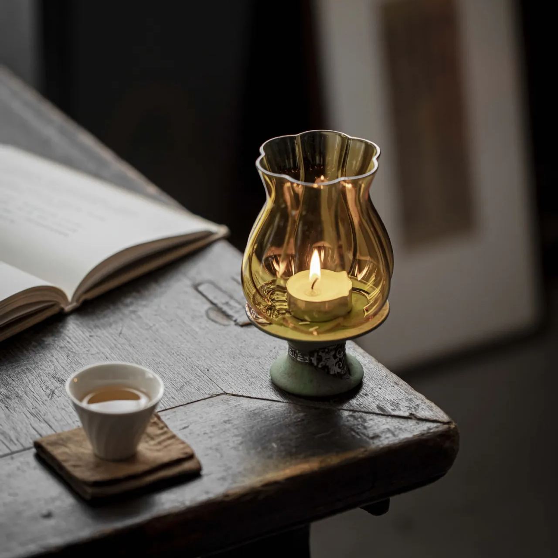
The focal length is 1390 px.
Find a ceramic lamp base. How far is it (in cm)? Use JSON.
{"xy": [316, 370], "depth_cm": 83.4}
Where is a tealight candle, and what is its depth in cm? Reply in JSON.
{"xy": [319, 293], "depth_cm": 82.2}
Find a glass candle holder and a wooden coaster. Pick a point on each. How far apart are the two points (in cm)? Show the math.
Glass candle holder: at (318, 257), depth ~ 83.0 cm
Wooden coaster: at (117, 474), depth ~ 75.9 cm
Difference across the image ~ 16.3 cm
Depth difference = 83.0 - 75.9 = 7.1 cm
Total distance = sqrt(difference across the image**2 + depth difference**2) = sqrt(16.3**2 + 7.1**2) = 17.8 cm
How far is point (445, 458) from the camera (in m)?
0.810
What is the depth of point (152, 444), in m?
0.787
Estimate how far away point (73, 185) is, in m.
1.105
